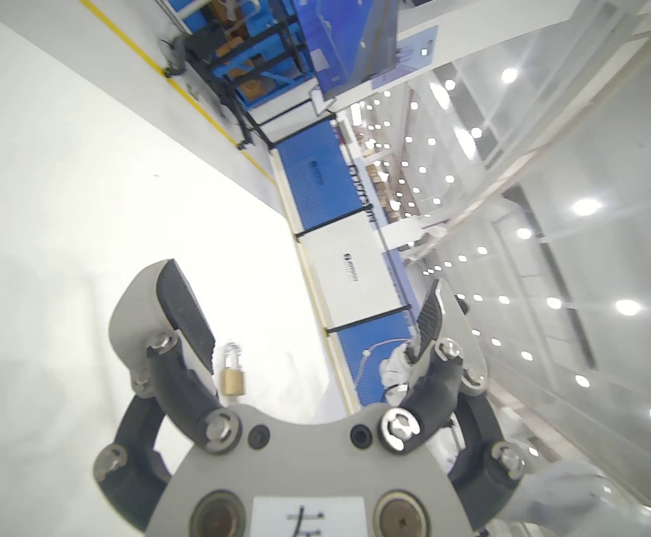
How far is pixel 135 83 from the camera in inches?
51.68

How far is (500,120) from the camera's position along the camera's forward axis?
6.393 meters

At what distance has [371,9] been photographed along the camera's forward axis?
1.771 m

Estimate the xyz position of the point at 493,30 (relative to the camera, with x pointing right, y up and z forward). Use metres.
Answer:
(2.196, 2.957, 2.679)

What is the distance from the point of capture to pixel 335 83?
7.768ft

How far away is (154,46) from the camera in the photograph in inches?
62.27

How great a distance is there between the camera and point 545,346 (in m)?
7.177

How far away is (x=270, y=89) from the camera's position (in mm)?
2737

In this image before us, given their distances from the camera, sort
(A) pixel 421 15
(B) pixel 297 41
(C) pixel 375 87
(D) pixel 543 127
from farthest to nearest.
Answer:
1. (D) pixel 543 127
2. (C) pixel 375 87
3. (A) pixel 421 15
4. (B) pixel 297 41

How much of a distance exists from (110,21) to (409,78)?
10.986ft

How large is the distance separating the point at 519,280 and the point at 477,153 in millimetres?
4369

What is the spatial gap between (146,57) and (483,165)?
890.6 centimetres

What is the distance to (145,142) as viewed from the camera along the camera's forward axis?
12.78 inches

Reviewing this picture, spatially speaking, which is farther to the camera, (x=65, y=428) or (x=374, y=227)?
(x=374, y=227)

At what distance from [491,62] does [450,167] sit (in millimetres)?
3143

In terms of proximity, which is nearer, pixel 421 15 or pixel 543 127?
pixel 421 15

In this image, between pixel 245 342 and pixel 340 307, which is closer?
pixel 245 342

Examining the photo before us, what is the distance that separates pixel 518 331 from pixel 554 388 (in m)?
1.982

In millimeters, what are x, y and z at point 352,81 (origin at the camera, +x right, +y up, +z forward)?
(369, 1912, 2403)

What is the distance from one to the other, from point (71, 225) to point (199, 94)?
246.8 centimetres

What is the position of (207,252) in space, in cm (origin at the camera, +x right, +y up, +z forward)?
(-17.6, 2.6, 39.1)

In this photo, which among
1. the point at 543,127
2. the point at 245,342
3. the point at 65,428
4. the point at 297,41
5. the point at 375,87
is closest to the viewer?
the point at 65,428

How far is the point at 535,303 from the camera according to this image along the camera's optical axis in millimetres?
7303
